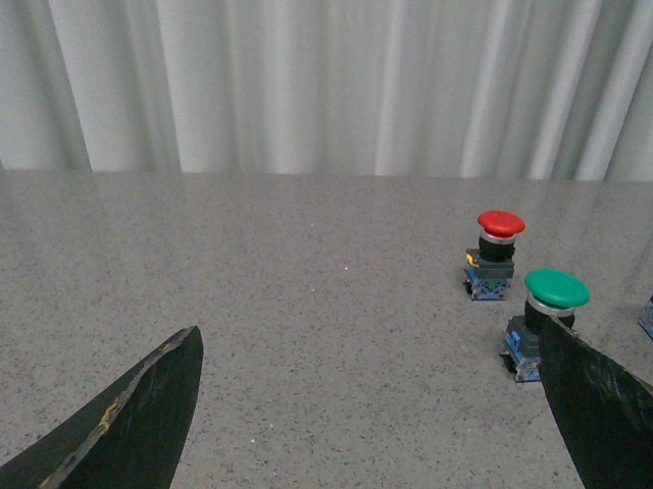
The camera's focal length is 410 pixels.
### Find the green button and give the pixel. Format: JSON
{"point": [551, 307]}

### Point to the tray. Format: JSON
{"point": null}

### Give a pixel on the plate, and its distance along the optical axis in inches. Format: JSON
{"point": null, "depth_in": null}

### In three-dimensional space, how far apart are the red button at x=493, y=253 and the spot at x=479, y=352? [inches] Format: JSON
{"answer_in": 3.5}

